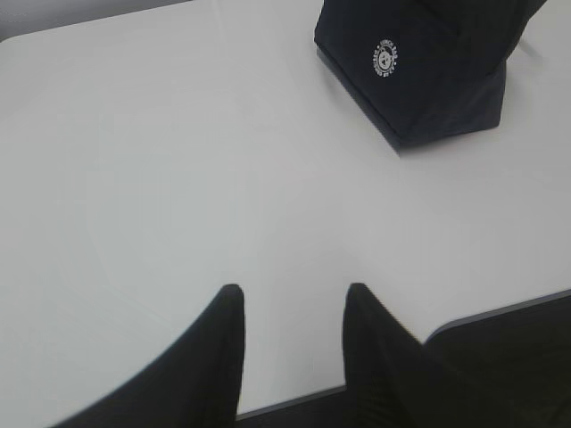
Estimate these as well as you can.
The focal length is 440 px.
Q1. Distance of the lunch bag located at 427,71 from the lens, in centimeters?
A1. 38.5 cm

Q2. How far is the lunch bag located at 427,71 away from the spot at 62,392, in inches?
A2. 15.5 in

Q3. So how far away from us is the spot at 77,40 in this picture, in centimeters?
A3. 62.5 cm

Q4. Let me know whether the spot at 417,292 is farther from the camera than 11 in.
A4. Yes

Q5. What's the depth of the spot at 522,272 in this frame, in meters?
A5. 0.363 m

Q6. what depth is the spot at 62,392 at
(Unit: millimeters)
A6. 336 mm

